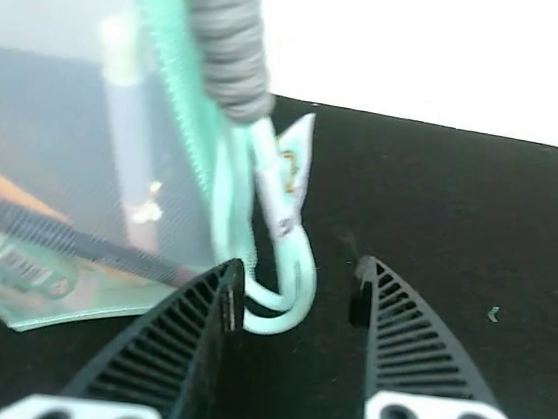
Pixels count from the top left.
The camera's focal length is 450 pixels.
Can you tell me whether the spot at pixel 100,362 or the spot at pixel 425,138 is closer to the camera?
The spot at pixel 100,362.

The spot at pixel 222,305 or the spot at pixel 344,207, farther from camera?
The spot at pixel 344,207.

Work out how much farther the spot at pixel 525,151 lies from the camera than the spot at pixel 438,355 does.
216 mm.

